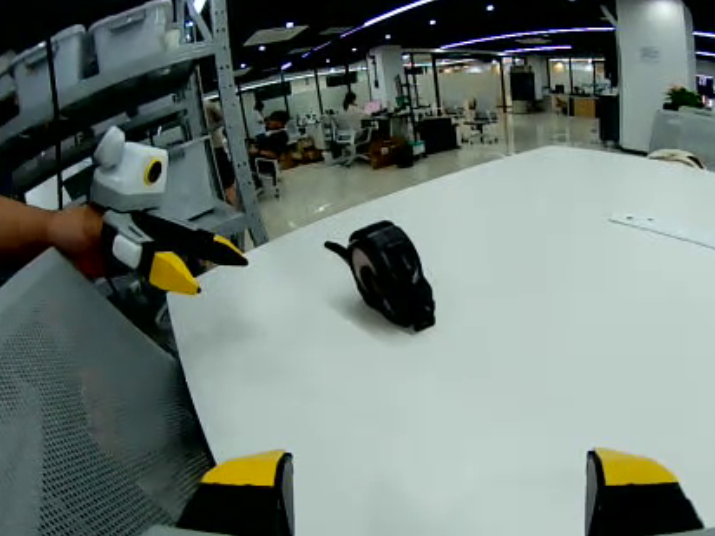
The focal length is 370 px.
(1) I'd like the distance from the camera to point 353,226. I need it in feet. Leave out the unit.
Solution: 2
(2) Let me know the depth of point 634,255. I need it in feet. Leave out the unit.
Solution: 1
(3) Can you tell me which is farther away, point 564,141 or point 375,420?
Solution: point 564,141
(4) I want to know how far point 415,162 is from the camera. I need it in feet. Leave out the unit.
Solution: 15
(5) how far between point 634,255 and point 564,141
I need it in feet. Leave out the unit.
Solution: 16
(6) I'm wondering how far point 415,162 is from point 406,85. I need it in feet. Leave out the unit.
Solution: 6
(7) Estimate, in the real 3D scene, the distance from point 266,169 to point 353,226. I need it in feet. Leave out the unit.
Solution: 14
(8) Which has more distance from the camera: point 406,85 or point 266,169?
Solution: point 406,85
